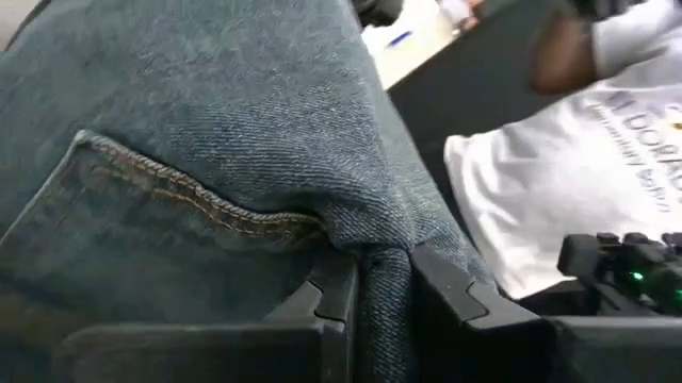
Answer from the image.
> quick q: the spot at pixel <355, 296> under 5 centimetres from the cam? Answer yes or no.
No
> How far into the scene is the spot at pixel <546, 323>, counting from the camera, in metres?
0.036
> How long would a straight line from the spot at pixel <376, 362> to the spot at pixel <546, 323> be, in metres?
0.049
